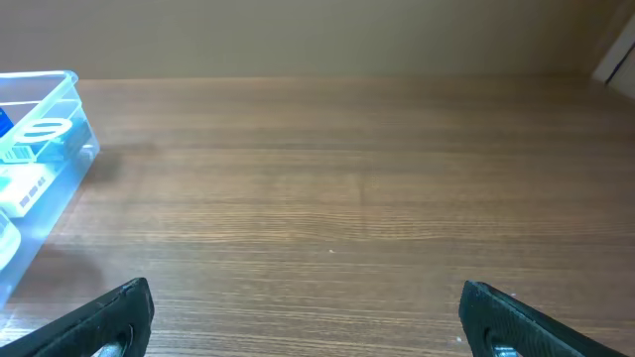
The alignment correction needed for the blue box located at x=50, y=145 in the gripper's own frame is 26.2 centimetres to the left and 3.0 centimetres down.
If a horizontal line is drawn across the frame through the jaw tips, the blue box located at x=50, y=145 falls above it.
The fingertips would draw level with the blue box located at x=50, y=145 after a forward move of 22.4 centimetres.
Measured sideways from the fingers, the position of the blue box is 26.2 centimetres to the left.
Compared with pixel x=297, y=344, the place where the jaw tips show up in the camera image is higher.
